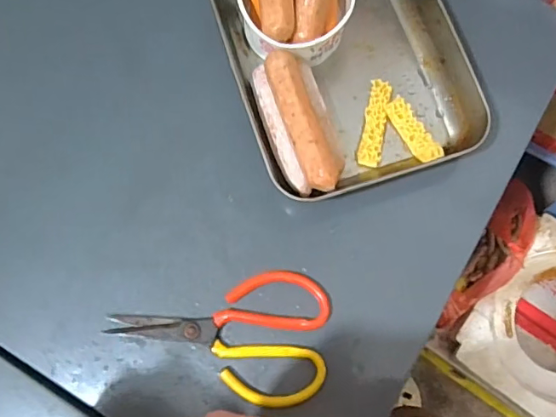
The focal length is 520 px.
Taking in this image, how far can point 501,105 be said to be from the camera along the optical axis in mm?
476

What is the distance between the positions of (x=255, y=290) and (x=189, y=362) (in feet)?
0.251

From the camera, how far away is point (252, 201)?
1.515ft

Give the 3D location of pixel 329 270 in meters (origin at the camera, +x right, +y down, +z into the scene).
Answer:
(0.045, 0.054, 0.455)

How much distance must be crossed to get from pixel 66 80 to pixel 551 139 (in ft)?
2.284

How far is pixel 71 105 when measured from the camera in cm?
49.4

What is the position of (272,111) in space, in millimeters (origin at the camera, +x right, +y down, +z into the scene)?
(-4, -85, 452)

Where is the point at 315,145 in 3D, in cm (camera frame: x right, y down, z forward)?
(3.0, -5.0, 41.3)

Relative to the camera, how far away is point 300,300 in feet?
1.450

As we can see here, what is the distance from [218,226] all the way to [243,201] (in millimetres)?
31

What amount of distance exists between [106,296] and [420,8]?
1.257 ft

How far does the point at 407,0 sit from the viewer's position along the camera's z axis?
0.494 meters

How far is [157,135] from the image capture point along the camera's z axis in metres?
0.480

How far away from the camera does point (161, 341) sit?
438 millimetres

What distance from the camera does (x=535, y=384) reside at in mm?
943

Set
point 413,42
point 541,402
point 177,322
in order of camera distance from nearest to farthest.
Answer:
point 177,322 → point 413,42 → point 541,402

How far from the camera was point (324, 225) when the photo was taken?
0.462 meters

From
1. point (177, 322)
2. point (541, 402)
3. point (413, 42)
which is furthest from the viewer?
point (541, 402)

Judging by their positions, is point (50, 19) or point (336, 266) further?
point (50, 19)

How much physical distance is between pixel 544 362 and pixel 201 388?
0.815 metres

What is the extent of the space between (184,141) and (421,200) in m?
0.218

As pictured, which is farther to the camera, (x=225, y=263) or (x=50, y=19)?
(x=50, y=19)
